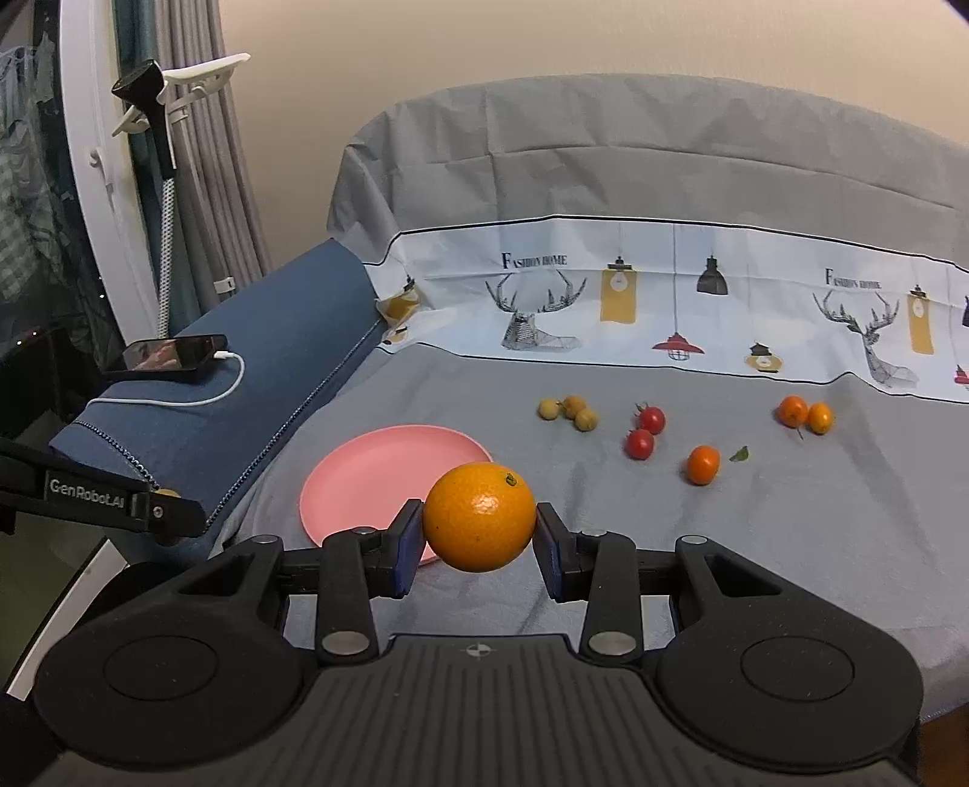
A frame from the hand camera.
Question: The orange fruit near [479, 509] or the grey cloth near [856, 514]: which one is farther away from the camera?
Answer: The grey cloth, by depth.

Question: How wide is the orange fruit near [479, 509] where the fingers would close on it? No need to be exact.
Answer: 3 centimetres wide.

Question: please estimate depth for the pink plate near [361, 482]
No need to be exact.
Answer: The camera is 47 centimetres from the pink plate near [361, 482].

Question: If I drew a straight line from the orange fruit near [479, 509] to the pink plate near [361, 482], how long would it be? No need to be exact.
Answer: approx 38 centimetres

